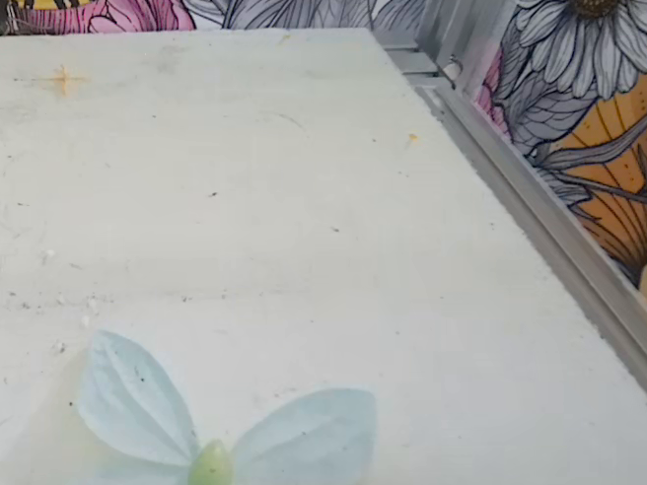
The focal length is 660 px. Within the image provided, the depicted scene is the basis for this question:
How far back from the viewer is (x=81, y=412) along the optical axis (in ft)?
0.70

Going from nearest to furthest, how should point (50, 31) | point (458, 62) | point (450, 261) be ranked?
point (450, 261)
point (50, 31)
point (458, 62)

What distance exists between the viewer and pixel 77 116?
0.33 meters

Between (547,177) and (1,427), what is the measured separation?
1.198 ft

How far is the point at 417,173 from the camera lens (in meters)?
0.36

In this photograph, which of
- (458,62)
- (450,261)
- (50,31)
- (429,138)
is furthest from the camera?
(458,62)

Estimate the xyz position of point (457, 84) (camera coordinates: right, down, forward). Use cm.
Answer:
(8.2, -10.1, 51.0)

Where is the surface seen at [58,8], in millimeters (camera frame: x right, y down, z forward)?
(-171, -144, 404)

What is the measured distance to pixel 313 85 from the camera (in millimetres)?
398

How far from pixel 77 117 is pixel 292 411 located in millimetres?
187

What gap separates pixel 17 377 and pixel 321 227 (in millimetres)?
151

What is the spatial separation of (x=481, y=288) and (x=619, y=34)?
0.590ft

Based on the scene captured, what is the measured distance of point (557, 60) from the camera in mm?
453

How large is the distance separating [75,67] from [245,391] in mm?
222

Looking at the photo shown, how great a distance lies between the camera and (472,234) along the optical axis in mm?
334

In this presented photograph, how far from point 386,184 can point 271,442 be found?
0.505 feet

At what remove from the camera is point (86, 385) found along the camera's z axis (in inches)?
8.65

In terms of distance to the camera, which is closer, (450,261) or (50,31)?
(450,261)

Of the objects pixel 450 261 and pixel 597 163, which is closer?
pixel 450 261

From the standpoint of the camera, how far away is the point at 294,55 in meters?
0.42

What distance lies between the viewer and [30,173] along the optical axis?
0.951 feet

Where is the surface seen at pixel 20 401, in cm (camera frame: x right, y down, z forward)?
(-10.2, 5.2, 20.8)

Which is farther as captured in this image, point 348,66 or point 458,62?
point 458,62
